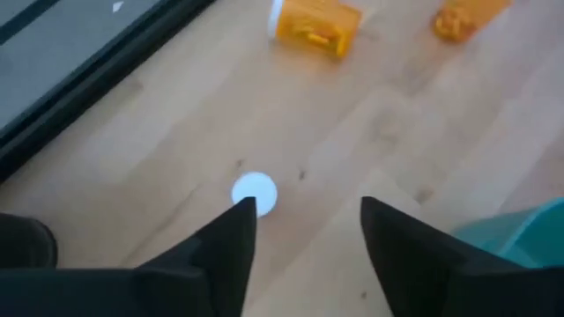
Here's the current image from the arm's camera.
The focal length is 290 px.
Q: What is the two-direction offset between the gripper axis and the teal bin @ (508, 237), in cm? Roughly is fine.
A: It's 11cm right and 3cm down in the gripper's frame.
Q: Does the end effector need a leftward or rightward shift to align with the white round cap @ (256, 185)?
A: My answer: left.
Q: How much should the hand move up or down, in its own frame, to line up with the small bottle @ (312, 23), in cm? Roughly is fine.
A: Go 8cm up.
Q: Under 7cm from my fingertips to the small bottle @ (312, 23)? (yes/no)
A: no
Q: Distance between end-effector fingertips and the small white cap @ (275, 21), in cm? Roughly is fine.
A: About 17cm straight-line.
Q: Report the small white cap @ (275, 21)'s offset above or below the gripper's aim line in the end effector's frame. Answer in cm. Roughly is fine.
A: You'd move 8cm up.
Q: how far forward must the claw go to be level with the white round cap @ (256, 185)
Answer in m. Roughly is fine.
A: It's 0.06m.
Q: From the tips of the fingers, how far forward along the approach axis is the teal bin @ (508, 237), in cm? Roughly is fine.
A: I'd say 3cm.
